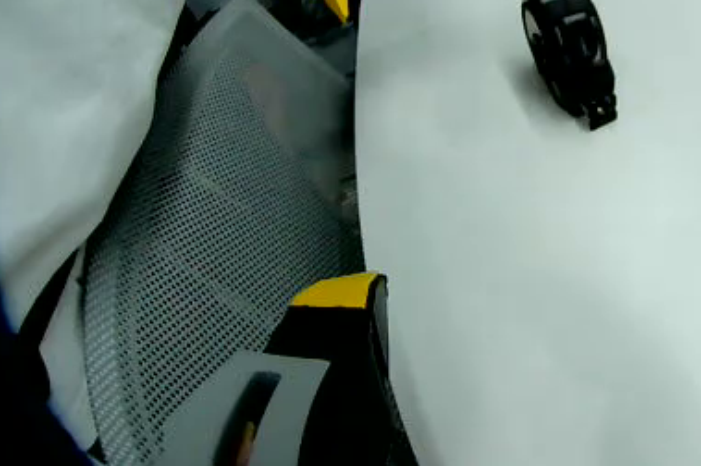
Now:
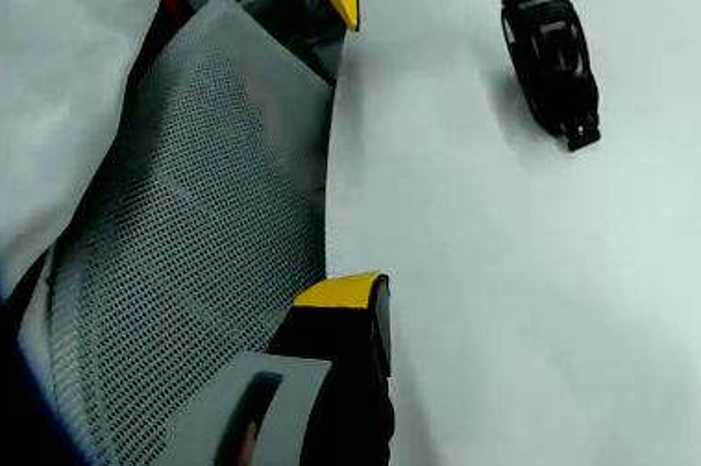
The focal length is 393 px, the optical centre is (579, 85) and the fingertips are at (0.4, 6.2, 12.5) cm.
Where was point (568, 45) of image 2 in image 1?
[589, 34]
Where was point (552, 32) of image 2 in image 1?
[574, 22]
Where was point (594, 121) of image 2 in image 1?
[611, 102]
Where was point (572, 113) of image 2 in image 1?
[591, 96]
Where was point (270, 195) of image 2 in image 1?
[297, 187]
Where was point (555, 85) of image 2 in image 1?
[576, 72]
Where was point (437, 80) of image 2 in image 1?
[459, 70]
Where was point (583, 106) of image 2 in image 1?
[602, 89]
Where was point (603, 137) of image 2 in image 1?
[619, 118]
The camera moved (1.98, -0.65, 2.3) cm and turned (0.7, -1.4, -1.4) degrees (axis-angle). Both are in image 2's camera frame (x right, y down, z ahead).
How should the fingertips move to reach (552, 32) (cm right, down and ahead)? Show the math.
Match in image 1: (574, 22)
Lens distortion: small
With the camera's turn undone = (574, 22) rotated by (-0.7, 1.4, 1.4) degrees = (585, 27)
Shift in x = 585 - 552 = 33 px
Pixels from centre = 585 - 579 = 6 px
Depth = (focal length * move right - pixels from centre * move ahead) / shift = (393 * 1.98 - 6 * 2.3) / 33 = (778.14 - 13.8) / 33 = 764.34 / 33 = 23.2 cm
Right of the camera = (x - centre x) * depth / focal length = (552 - 579) * 23.2 / 393 = -1.6 cm
Down from the camera = (y - centre y) * depth / focal length = (32 - 85) * 23.2 / 393 = -3.1 cm
From the fingertips = (right, down, depth) - fingertips = (-1.6, -3.1, 23.2) - (0.4, 6.2, 12.5) = (-2.0, -9.3, 10.7) cm
If I closed now, would that point be between the fingertips? no
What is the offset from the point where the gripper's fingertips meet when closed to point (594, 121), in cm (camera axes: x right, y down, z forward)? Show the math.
Match in image 1: (611, 102)
Lens distortion: small
With the camera's turn undone = (611, 102) rotated by (-0.7, 1.4, 1.4) degrees = (620, 108)
Shift in x = 620 - 594 = 26 px
Pixels from centre = 620 - 579 = 41 px
Depth = (focal length * move right - pixels from centre * move ahead) / shift = (393 * 1.98 - 41 * 2.3) / 26 = (778.14 - 94.3) / 26 = 683.84 / 26 = 26.3 cm
Right of the camera = (x - centre x) * depth / focal length = (594 - 579) * 26.3 / 393 = 1.0 cm
Down from the camera = (y - centre y) * depth / focal length = (121 - 85) * 26.3 / 393 = 2.4 cm
From the fingertips = (right, down, depth) - fingertips = (1.0, 2.4, 26.3) - (0.4, 6.2, 12.5) = (0.6, -3.8, 13.8) cm
If I closed now, would that point be between the fingertips? no
